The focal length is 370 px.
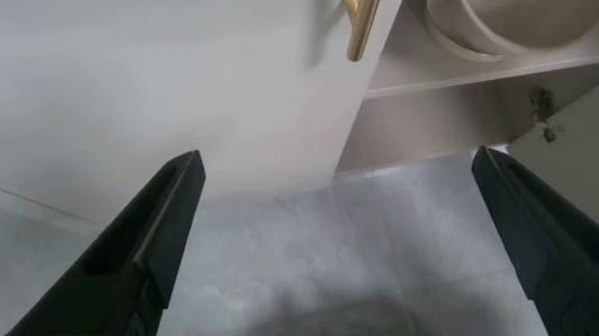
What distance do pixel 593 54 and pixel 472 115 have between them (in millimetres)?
288

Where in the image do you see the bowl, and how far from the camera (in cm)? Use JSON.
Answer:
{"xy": [517, 16], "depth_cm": 42.1}

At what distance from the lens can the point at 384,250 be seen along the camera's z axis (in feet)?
2.569

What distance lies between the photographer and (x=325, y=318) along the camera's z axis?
72.8 centimetres

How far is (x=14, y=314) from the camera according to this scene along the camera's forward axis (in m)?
0.479

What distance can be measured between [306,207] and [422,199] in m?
0.267

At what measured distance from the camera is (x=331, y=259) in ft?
2.522

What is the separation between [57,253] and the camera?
57.9 centimetres

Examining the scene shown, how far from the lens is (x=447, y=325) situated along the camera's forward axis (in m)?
0.737

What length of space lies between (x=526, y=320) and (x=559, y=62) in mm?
586

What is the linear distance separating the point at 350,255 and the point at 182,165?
67.8 centimetres

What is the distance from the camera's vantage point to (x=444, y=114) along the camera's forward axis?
71.3 cm

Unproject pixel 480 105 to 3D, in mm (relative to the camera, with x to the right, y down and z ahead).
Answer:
(364, -127, 728)

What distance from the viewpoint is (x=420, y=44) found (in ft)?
1.332

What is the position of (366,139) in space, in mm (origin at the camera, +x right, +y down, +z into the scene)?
(125, -52, 680)
